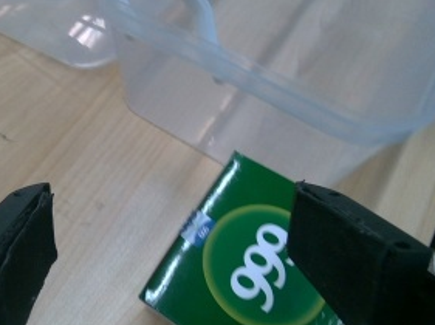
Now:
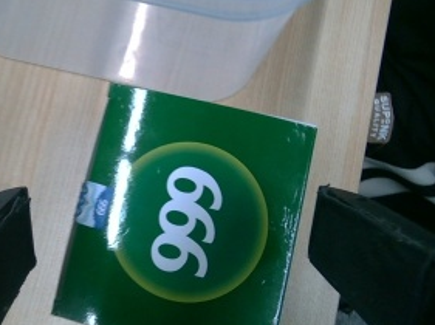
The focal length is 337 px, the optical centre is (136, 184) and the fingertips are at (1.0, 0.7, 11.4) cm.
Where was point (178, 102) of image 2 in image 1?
[279, 179]
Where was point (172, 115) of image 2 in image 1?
[273, 186]
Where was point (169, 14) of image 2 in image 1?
[282, 118]
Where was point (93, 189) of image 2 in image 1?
[200, 217]
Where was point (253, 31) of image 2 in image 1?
[336, 156]
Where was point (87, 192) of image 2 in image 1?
[195, 218]
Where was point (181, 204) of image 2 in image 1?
[264, 251]
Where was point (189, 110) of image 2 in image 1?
[285, 187]
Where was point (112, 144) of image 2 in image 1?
[223, 190]
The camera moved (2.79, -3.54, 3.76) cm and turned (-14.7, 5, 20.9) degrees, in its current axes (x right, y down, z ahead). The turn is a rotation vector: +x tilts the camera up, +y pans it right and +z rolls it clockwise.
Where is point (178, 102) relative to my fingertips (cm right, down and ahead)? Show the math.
In image 1: (279, 179)
Lens distortion: small
Corrected for the turn = (279, 179) rotated by (14.7, -5, -20.9) degrees = (226, 46)
Disparity in y = 46 - 102 = -56 px
Pixels from centre = 46 - 184 = -138 px
Depth = (focal length · move down - pixels from centre · move ahead) / disparity = (337 · (-3.54) - (-138) · 3.76) / (-56) = (-1192.98 - (-518.88)) / (-56) = -674.1 / (-56) = 12.0 cm
Right of the camera = (x - centre x) · depth / focal length = (178 - 136) · 12.0 / 337 = 1.5 cm
Down from the camera = (y - centre y) · depth / focal length = (102 - 184) · 12.0 / 337 = -2.9 cm
Offset = (right, down, depth) - fingertips = (1.5, -2.9, 12.0) - (1.0, 0.7, 11.4) = (0.5, -3.6, 0.6) cm
Between the fingers? no
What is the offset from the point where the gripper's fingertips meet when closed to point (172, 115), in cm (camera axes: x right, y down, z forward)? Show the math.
In image 1: (273, 186)
Lens distortion: small
Corrected for the turn = (273, 186) rotated by (14.7, -5, -20.9) degrees = (222, 55)
Disparity in y = 55 - 115 = -60 px
Pixels from centre = 55 - 184 = -129 px
Depth = (focal length · move down - pixels from centre · move ahead) / disparity = (337 · (-3.54) - (-129) · 3.76) / (-60) = (-1192.98 - (-485.04)) / (-60) = -707.94 / (-60) = 11.8 cm
Right of the camera = (x - centre x) · depth / focal length = (172 - 136) · 11.8 / 337 = 1.3 cm
Down from the camera = (y - centre y) · depth / focal length = (115 - 184) · 11.8 / 337 = -2.4 cm
Offset = (right, down, depth) - fingertips = (1.3, -2.4, 11.8) - (1.0, 0.7, 11.4) = (0.3, -3.1, 0.4) cm
Between the fingers? no
